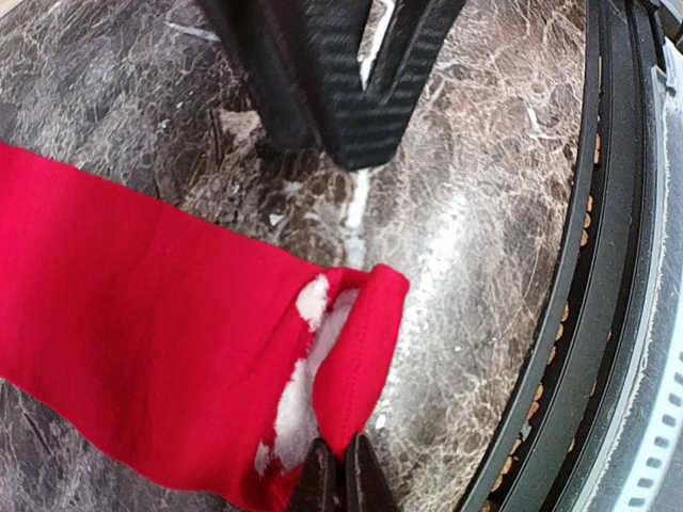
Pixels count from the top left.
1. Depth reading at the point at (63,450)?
About 0.090 meters
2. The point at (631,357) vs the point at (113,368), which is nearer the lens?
The point at (113,368)
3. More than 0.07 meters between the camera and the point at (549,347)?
Yes
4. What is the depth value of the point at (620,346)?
About 0.121 meters
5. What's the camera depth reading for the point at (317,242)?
About 0.112 meters
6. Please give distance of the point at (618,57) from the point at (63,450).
About 0.332 meters
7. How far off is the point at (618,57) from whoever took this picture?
About 0.152 meters
